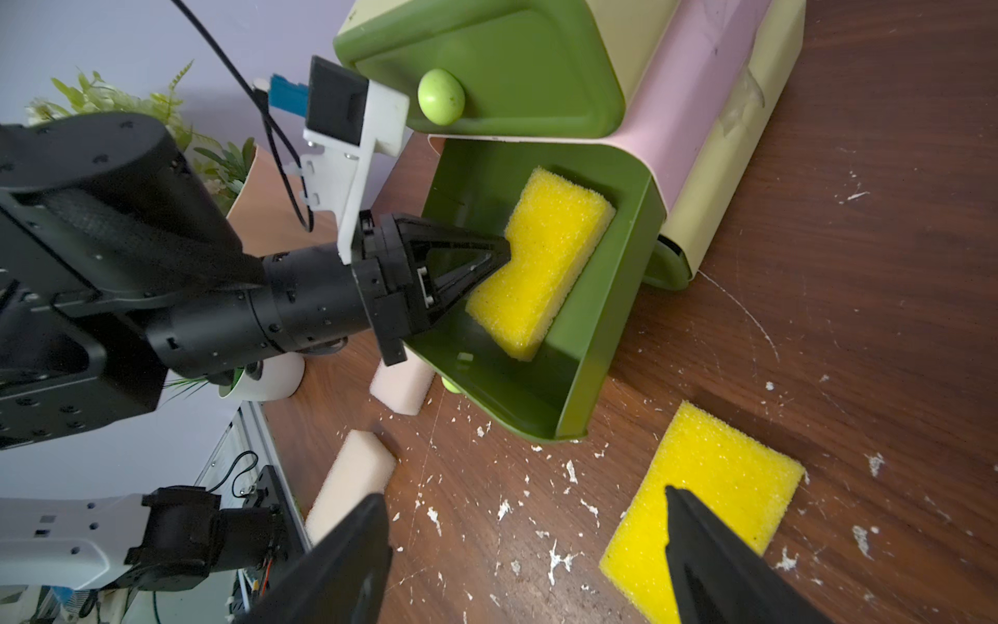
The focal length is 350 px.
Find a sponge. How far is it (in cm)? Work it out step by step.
Pixel: (545, 255)
Edge pixels: (494, 339), (578, 185)
Size in pixels = sqrt((578 - 494)**2 + (339 - 185)**2) = 175 px
Real size ~ 12.1 cm
Distance = focal length * real size / size in pixels = 350 * 12.1 / 175 = 24.2 cm
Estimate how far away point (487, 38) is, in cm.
15.2
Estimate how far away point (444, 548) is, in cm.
32.0
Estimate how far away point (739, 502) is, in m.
0.197
